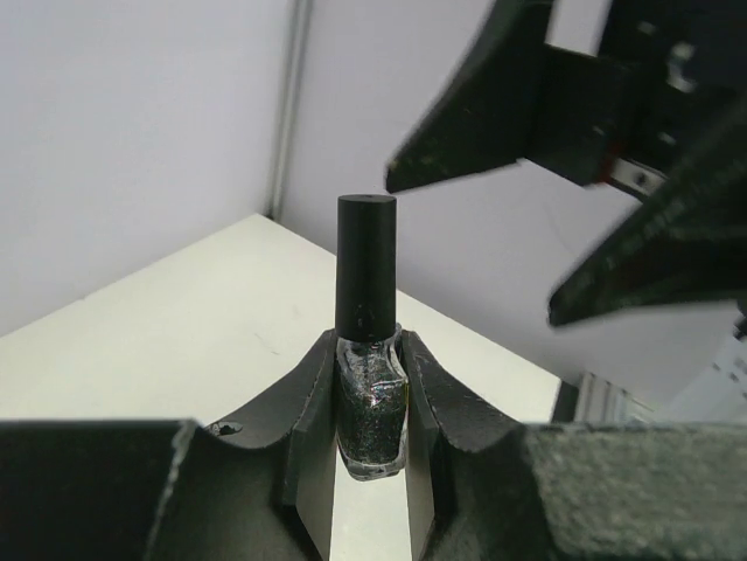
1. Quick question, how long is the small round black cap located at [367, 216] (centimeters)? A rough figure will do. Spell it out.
four centimetres
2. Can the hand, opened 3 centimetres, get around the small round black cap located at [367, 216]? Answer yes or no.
yes
